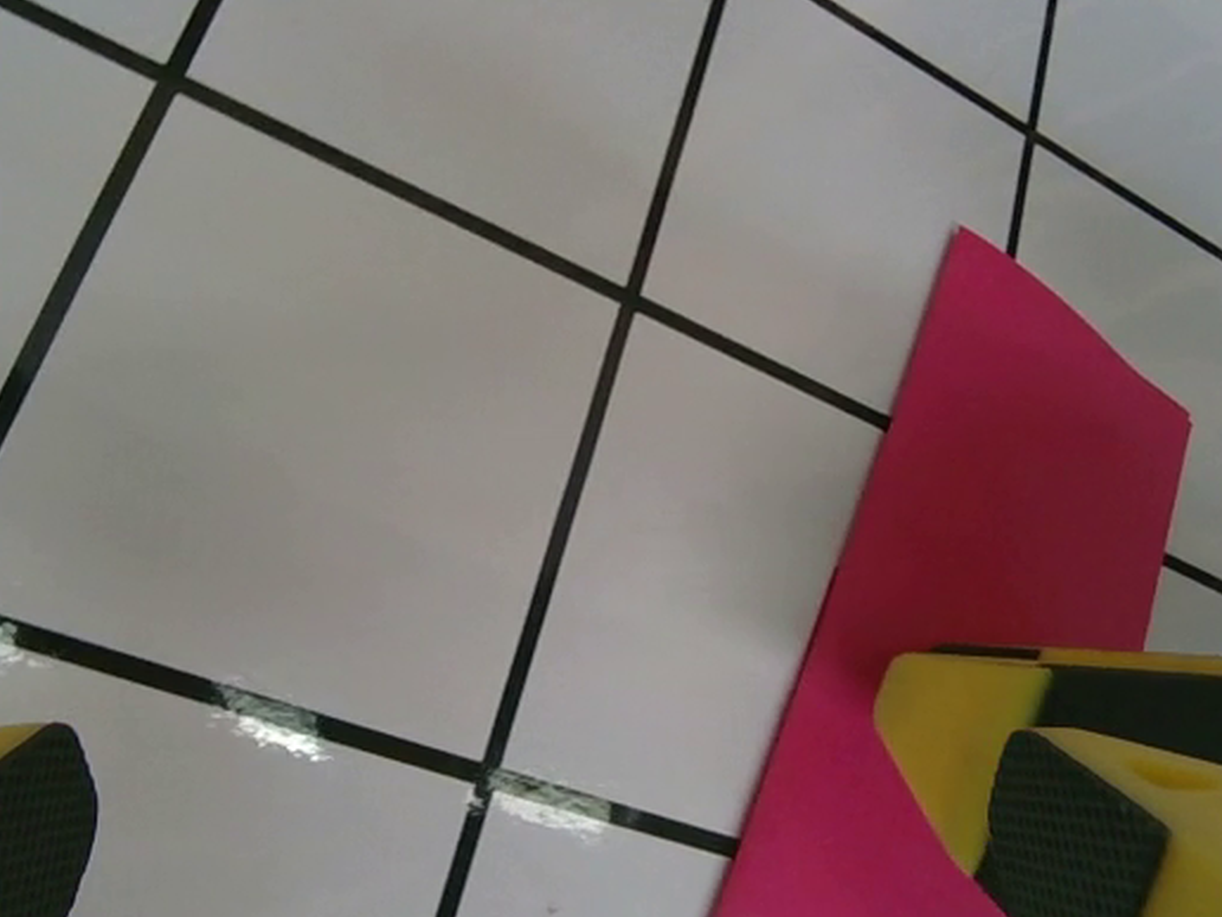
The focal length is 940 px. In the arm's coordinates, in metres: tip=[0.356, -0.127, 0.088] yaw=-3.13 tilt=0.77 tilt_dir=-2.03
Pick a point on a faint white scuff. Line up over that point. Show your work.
Faint white scuff: at (278, 726)
Going straight down, the gripper lands at: (359, 708)
Gap right in the picture ≈ -0.014 m
Gap up in the picture ≈ -0.003 m
Picture right, in the arm's axes = (cos(yaw), sin(yaw)) = (cos(-3.13), sin(-3.13)) = (-1.000, -0.012)
Picture up, in the arm's axes = (-sin(yaw), cos(yaw)) = (0.012, -1.000)
Move = gap right × picture right + gap up × picture up = -0.014 × (-1.000, -0.012) + (-0.003) × (0.012, -1.000) = (0.014, 0.003) m
Goal = tip + move = (0.356, -0.127) + (0.014, 0.003) = (0.370, -0.124) m
Length of the move = √(0.014² + 0.003²) = 0.014 m
Already lined up (within 0.02 m)? 0.014 < 0.02, so yes
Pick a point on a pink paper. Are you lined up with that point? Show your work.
Pink paper: at (1024, 477)
Going straight down, the gripper lands at: (359, 708)
Gap right in the picture ≈ 0.166 m
Gap up in the picture ≈ 0.050 m
Picture right, in the arm's axes = (cos(yaw), sin(yaw)) = (cos(-3.13), sin(-3.13)) = (-1.000, -0.012)
Picture up, in the arm's axes = (-sin(yaw), cos(yaw)) = (0.012, -1.000)
Move = gap right × picture right + gap up × picture up = 0.166 × (-1.000, -0.012) + 0.050 × (0.012, -1.000) = (-0.165, -0.052) m
Goal = tip + move = (0.356, -0.127) + (-0.165, -0.052) = (0.191, -0.179) m
Length of the move = √((-0.165)² + (-0.052)²) = 0.173 m
Lined up (within 0.02 m)? 0.173 ≥ 0.02, so no
